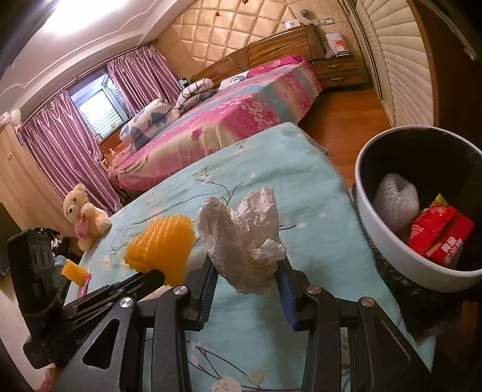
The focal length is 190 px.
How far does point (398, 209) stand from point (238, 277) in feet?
0.52

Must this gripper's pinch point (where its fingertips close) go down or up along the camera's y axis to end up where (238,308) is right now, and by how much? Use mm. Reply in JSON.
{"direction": "down", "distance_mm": 50}

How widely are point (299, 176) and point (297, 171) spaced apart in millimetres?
11

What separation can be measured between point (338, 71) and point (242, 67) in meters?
1.24

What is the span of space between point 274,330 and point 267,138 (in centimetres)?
31.4

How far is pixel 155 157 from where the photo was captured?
0.98m

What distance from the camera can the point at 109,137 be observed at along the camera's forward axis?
1968mm

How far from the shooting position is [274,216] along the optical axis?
110 mm

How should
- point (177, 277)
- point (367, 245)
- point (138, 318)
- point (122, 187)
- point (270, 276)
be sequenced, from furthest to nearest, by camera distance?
point (122, 187) > point (177, 277) > point (367, 245) > point (270, 276) > point (138, 318)

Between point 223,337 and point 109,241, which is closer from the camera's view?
point 223,337

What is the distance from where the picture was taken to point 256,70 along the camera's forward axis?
160.7 cm

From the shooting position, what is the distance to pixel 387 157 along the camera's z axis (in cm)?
16.2

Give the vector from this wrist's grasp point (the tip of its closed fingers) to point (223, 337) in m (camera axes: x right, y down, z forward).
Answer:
(-0.020, 0.075, 0.006)

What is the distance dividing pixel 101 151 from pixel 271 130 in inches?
102.81

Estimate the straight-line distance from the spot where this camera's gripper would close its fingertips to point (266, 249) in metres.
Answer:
0.04

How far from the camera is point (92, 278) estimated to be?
0.34 meters

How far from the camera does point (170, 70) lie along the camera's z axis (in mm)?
2343

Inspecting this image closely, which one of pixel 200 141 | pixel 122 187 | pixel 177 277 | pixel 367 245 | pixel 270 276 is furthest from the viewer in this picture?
pixel 122 187

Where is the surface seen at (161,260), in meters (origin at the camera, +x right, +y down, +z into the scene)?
(-0.080, 0.049, 0.163)

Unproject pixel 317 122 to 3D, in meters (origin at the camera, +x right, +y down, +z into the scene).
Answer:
(0.577, -0.696, 1.296)

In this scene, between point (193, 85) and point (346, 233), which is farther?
point (193, 85)

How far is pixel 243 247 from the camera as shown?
102 millimetres

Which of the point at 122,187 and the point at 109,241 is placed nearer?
the point at 109,241

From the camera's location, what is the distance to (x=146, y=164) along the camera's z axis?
3.500 feet

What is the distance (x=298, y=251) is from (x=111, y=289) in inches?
6.95

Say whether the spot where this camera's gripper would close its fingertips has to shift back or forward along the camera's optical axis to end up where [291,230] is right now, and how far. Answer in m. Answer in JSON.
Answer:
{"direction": "forward", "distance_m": 0.050}

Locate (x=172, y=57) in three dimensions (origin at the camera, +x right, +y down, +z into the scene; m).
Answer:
(-1.220, -2.549, 2.195)
